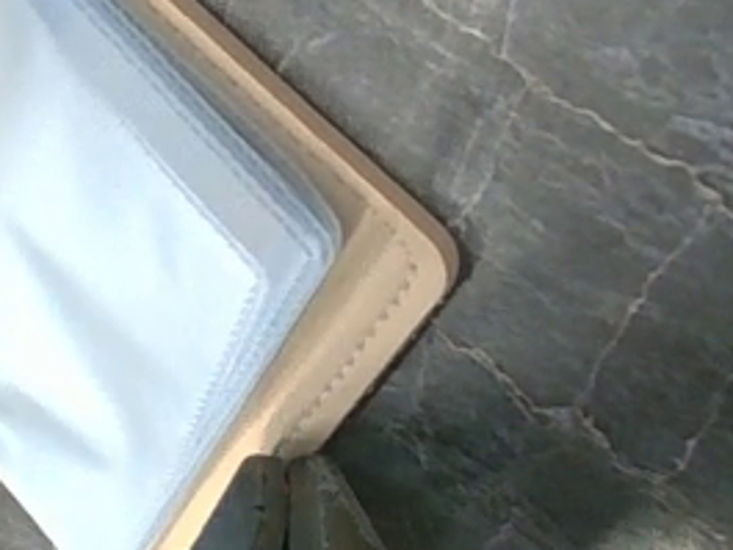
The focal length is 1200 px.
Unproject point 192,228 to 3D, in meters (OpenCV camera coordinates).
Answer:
(-0.020, -0.005, 0.134)

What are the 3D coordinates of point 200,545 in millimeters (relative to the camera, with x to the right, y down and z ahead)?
(-15, 25, 107)

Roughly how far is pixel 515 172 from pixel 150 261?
4.8 centimetres

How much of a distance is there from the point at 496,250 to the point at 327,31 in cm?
2.7

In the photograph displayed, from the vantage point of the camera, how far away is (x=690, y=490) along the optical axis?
0.119 metres

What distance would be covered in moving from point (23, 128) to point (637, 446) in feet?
0.262

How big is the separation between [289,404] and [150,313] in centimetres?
2.1

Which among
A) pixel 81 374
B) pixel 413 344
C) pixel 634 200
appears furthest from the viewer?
pixel 81 374

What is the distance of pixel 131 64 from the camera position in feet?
0.423

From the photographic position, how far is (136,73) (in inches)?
5.07

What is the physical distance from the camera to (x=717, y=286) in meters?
0.107

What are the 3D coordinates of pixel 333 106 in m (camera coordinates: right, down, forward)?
(-0.004, -0.017, 0.122)

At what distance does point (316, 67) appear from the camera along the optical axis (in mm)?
121

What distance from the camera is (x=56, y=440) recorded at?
16.9cm

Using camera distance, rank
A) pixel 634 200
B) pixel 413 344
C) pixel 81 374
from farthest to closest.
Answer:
pixel 81 374 > pixel 413 344 > pixel 634 200

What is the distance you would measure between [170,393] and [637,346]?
0.062 metres

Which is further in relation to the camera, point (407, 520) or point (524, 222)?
point (407, 520)

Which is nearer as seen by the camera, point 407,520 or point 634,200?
point 634,200

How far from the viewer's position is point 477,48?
11.0 cm

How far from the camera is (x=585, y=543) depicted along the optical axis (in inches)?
5.13

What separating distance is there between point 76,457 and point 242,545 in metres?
0.070

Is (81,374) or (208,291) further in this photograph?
(81,374)

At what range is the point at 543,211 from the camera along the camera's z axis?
0.114 m
